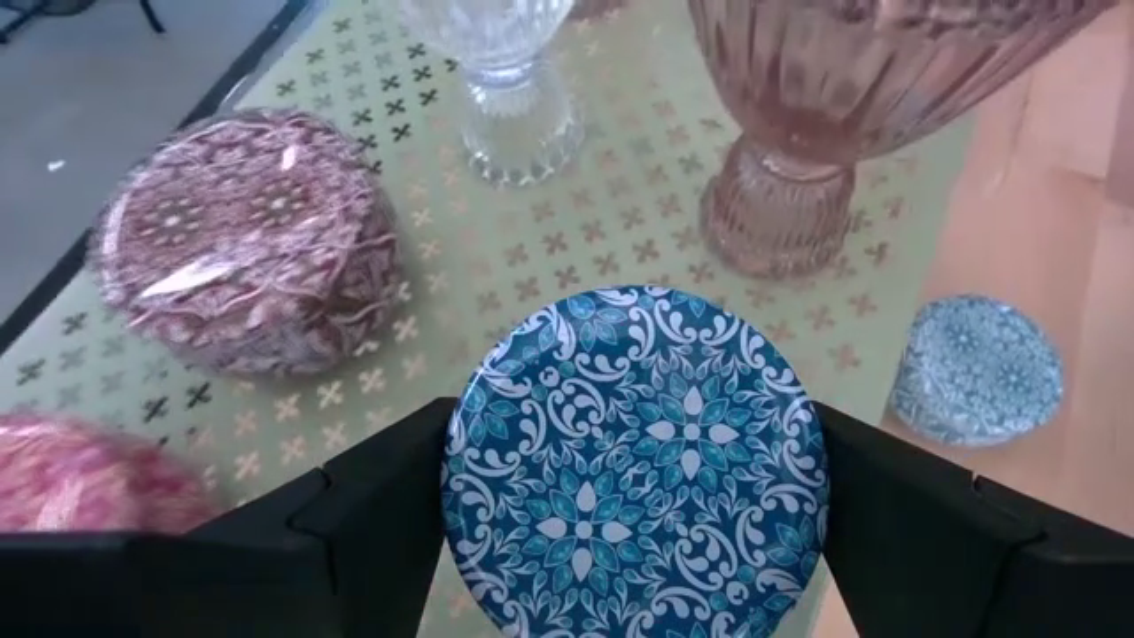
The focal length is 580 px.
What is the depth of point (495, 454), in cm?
8.7
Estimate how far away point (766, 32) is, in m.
0.076
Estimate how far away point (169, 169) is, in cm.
12.7
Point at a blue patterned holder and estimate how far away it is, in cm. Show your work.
Location: (635, 488)
Edge pixels: (447, 462), (824, 462)
Apparent size = 824 - 447 = 377 px
True size ≈ 5.8 cm
Depth = focal length × true size / apparent size = 580 × 5.8 / 377 = 8.9 cm
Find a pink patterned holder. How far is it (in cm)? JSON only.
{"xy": [245, 257], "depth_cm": 11.7}
